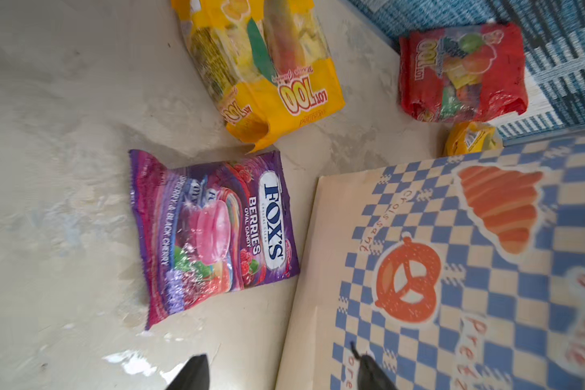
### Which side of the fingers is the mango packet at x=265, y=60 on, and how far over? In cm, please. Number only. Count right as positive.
-1.1

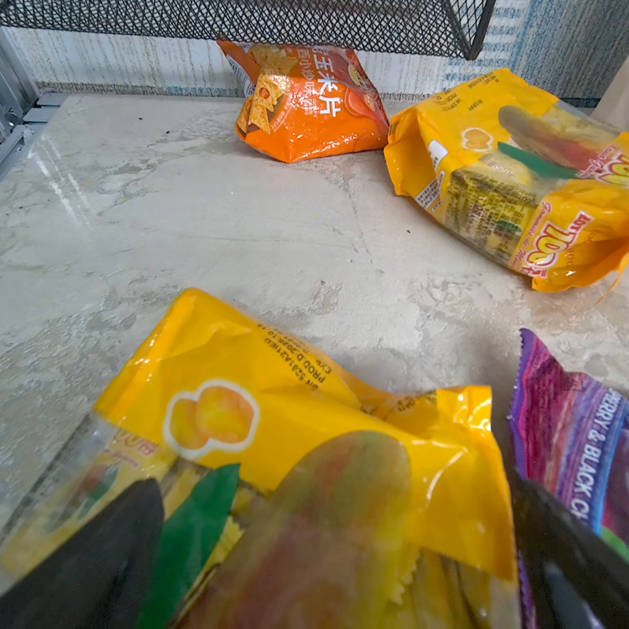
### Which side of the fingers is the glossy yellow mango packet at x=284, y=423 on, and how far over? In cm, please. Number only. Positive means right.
-1.4

